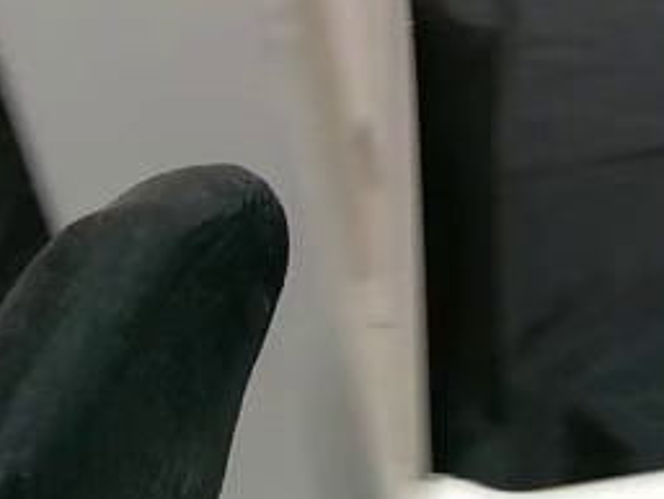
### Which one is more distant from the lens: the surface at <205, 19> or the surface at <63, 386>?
surface at <205, 19>

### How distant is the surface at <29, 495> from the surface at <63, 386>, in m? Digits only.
0.007

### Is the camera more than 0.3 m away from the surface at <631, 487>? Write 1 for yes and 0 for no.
0

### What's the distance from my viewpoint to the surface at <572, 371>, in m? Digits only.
0.262

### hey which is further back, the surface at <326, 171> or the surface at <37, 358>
surface at <326, 171>

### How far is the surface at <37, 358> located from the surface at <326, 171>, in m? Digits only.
0.104

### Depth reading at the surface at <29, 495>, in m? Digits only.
0.066

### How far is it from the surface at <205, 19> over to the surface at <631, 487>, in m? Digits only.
0.121

